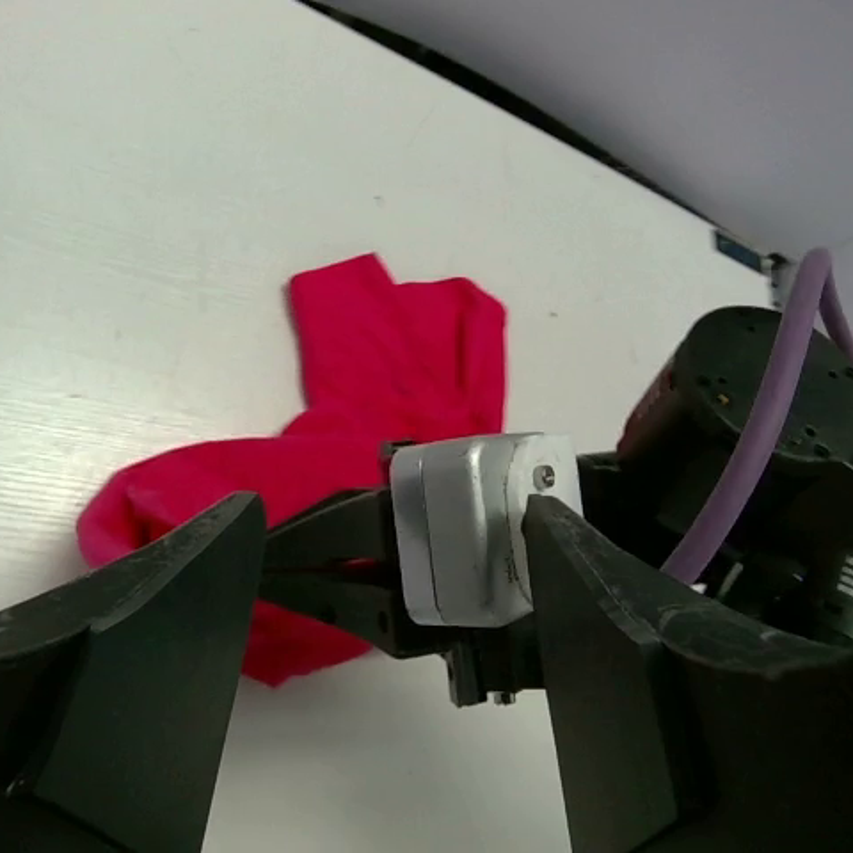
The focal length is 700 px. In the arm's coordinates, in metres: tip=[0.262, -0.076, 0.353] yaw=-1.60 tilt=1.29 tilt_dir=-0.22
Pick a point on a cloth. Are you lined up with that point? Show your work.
Cloth: at (400, 359)
Going straight down, the gripper lands at: (101, 620)
Offset right in the image ≈ 0.194 m
Offset up in the image ≈ 0.216 m
Image right, in the arm's axes = (cos(yaw), sin(yaw)) = (cos(-1.60), sin(-1.60)) = (-0.029, -1.000)
Image up, in the arm's axes = (-sin(yaw), cos(yaw)) = (1.000, -0.029)
Move = offset right * image right + offset up * image up = 0.194 * (-0.029, -1.000) + 0.216 * (1.000, -0.029) = (0.210, -0.200) m
New position = tip + move = (0.262, -0.076) + (0.210, -0.200) = (0.472, -0.276) m
Distance to move = sqrt(0.210^2 + (-0.200)^2) = 0.290 m
Lined up (within 0.02 m)? 0.290 >= 0.02, so no
